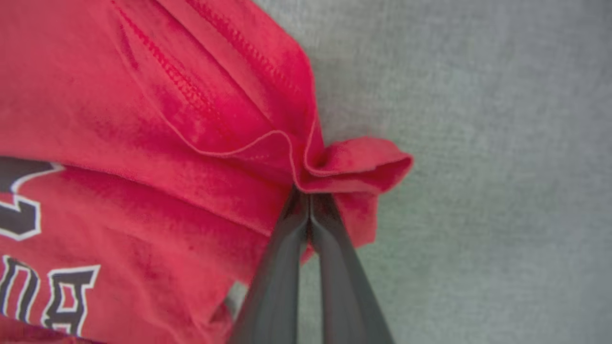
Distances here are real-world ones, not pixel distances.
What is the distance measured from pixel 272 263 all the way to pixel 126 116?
0.076 m

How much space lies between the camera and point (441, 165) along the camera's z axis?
9.2 centimetres

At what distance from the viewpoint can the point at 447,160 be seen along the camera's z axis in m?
0.091

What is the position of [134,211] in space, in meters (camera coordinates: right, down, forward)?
(-0.070, 0.017, 0.094)

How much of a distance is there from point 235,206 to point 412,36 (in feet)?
0.294

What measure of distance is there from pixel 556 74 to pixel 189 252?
0.161 m

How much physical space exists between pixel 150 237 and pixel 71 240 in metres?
0.041

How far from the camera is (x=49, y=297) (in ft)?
0.357

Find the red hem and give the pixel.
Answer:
[354, 165]

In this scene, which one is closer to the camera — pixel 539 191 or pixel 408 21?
pixel 408 21

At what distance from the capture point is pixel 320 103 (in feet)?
0.273

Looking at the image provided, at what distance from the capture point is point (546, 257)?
0.109 m

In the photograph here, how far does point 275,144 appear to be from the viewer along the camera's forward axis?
85 millimetres

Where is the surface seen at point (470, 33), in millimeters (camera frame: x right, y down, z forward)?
(57, -47, 77)

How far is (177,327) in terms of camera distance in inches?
4.43

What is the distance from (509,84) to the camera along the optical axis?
82 mm
